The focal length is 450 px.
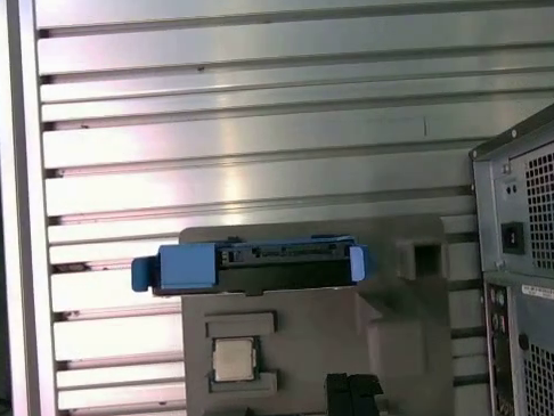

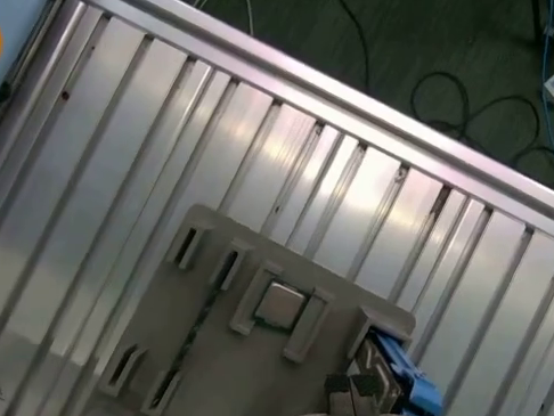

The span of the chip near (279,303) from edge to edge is 3.1 cm.
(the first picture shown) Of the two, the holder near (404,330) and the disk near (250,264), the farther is the holder.
